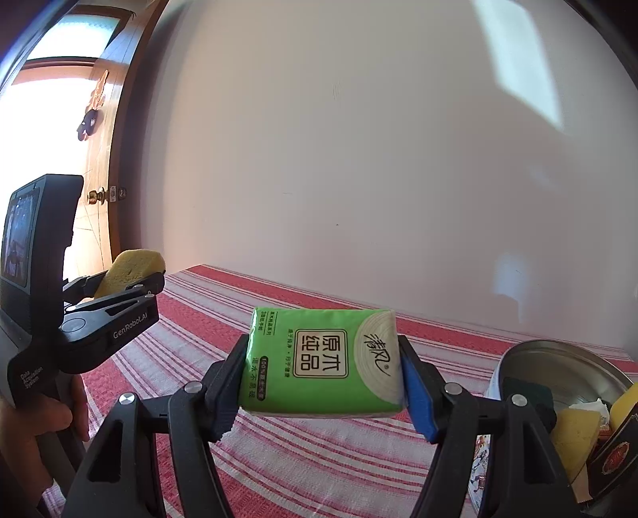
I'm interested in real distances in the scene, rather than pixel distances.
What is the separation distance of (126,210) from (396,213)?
902 millimetres

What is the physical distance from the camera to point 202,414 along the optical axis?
6.4 centimetres

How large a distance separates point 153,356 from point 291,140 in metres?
0.437

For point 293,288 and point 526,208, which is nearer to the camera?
point 526,208

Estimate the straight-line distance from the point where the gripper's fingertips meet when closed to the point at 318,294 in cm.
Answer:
36.5

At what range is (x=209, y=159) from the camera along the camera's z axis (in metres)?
0.510

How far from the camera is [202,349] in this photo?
0.280 metres

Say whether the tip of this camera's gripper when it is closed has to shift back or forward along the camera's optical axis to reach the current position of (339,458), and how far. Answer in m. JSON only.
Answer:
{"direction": "forward", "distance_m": 0.034}

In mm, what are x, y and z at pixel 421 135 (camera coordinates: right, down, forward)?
(167, -234, 344)

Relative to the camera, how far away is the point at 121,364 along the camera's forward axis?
0.211 meters

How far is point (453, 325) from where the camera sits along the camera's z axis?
0.408 metres

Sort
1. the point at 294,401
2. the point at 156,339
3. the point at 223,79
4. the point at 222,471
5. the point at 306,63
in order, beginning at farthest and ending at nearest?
the point at 223,79
the point at 306,63
the point at 156,339
the point at 222,471
the point at 294,401

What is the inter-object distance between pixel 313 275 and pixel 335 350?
395mm

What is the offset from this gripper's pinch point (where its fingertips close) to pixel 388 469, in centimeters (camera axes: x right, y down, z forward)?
(5.4, 12.6, 2.1)

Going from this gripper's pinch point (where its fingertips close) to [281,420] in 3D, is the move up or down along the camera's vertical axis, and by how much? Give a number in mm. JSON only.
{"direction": "down", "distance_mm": 100}

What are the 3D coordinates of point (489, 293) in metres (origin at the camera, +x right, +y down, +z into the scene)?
(0.302, 0.035, 0.370)

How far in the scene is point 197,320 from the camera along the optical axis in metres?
0.343

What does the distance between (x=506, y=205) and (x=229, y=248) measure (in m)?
0.584

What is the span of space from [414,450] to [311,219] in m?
0.406

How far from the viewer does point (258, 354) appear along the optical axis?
9.5cm

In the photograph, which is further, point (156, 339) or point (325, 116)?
point (325, 116)

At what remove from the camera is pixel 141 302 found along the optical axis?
151 mm

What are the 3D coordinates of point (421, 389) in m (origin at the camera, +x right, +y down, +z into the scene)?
(0.035, 0.041, 0.075)

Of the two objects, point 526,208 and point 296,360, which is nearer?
point 296,360

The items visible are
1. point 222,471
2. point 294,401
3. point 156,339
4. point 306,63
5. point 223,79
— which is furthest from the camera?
point 223,79

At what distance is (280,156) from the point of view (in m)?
0.445

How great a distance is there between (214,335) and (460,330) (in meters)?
0.408
